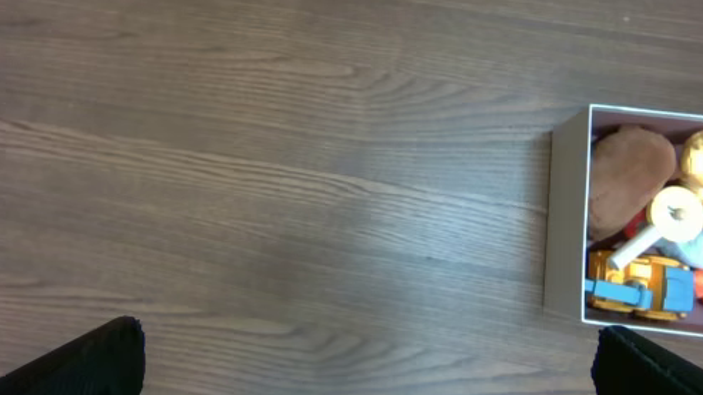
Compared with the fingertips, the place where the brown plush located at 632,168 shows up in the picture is higher.
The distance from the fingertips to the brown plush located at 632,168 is 40 cm.
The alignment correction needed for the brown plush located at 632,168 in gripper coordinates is 24 cm right and 11 cm down.
